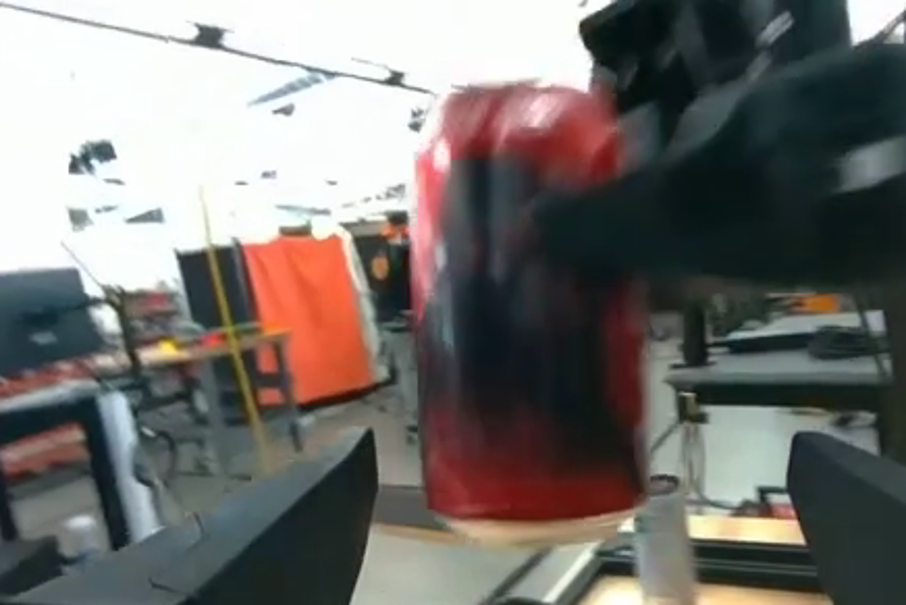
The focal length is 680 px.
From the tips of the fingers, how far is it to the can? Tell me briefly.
The can lies roughly 2.8 inches from the fingertips.
